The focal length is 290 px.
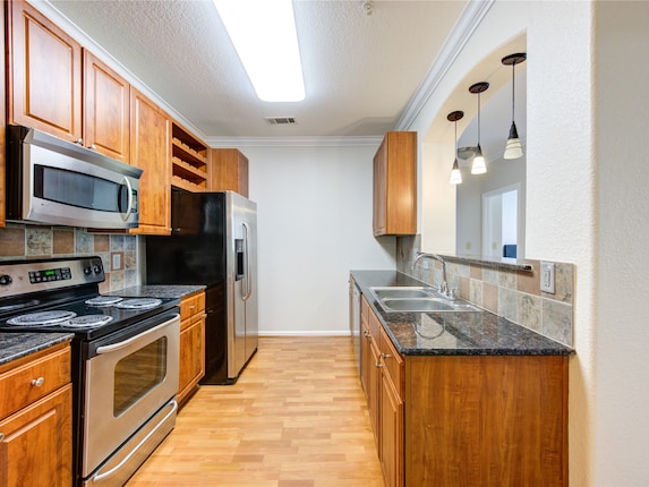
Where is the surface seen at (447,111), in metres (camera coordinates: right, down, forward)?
(0.96, -1.02, 2.28)

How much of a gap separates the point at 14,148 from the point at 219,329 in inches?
71.6

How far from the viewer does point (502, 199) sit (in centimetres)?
485

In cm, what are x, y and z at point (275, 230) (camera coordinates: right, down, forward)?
(-63, -17, 385)

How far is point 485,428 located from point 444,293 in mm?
1137

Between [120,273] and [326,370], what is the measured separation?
2.00 m

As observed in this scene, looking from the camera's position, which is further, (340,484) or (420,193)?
(420,193)

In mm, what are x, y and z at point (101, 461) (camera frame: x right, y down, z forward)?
(-1039, 1016, 1381)

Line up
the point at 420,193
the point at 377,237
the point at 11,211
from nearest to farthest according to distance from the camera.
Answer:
the point at 11,211 → the point at 420,193 → the point at 377,237

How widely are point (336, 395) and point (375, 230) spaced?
1918mm

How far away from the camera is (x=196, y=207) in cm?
261

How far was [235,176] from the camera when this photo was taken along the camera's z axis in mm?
3378

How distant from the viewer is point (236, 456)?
5.75ft

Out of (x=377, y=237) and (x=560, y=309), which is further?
(x=377, y=237)

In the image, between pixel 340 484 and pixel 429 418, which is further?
pixel 340 484

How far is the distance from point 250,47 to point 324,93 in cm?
94

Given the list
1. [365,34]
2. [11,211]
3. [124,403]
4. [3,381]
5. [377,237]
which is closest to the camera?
[3,381]

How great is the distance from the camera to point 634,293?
96 centimetres

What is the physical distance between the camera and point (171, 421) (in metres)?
1.97

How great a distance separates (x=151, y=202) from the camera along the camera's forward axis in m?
2.26

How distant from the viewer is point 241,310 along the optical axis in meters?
2.85

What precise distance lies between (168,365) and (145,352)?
26cm

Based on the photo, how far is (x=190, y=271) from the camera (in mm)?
2613
